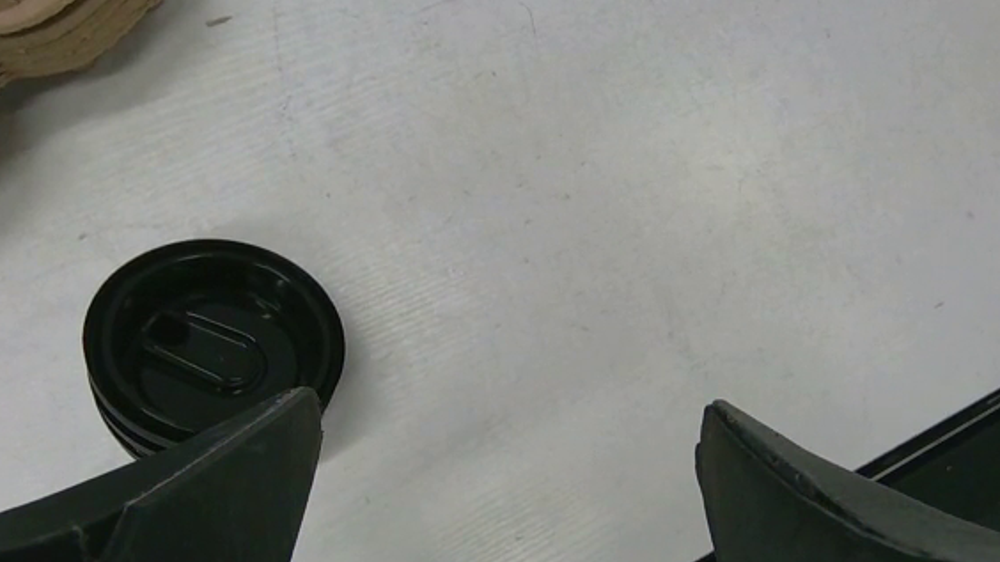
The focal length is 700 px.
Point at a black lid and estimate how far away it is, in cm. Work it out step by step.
Pixel: (204, 327)
Opposite edges: (88, 368), (330, 305)
Size in the image = sqrt((330 - 88)^2 + (368 - 305)^2) = 250 px
Real size: about 8.8 cm
Depth = focal length * real size / size in the image = 700 * 8.8 / 250 = 24.6 cm
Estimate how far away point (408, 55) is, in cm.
35.7
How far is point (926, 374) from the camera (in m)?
0.379
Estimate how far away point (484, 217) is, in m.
0.353
